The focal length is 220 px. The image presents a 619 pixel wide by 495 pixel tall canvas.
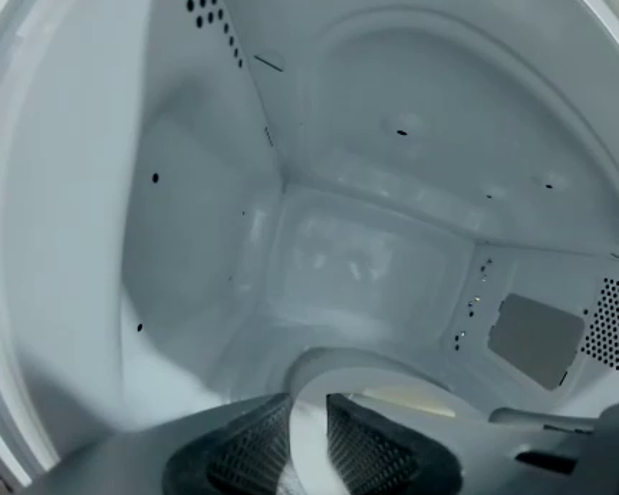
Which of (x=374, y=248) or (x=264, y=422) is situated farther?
(x=374, y=248)

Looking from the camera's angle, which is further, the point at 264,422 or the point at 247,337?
the point at 247,337

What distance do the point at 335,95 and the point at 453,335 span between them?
312 mm

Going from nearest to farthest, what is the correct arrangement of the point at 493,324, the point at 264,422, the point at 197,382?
the point at 264,422
the point at 197,382
the point at 493,324

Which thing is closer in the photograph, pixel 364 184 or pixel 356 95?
pixel 356 95

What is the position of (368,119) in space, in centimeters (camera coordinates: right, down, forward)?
(3.8, -8.7, 13.8)

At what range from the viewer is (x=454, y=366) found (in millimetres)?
222

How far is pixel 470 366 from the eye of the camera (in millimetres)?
203

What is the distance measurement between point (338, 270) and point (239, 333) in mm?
148

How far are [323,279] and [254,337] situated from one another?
121 millimetres

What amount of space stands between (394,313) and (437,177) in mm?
185

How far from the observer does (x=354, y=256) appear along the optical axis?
27.9 cm

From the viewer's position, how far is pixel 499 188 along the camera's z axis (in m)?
0.15

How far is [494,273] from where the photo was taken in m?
0.22

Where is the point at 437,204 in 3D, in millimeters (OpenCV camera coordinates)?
(140, -52, 224)

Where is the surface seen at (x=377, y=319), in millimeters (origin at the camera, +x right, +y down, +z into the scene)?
(94, 97, 281)

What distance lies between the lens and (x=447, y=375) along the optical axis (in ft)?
0.67

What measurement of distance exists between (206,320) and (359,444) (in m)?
0.13

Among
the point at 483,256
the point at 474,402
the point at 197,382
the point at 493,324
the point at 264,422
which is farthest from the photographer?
the point at 483,256

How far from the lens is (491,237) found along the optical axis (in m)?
0.23

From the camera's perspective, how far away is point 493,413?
13.2 centimetres

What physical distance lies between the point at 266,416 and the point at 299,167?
0.691ft

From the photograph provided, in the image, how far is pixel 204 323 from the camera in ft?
0.47
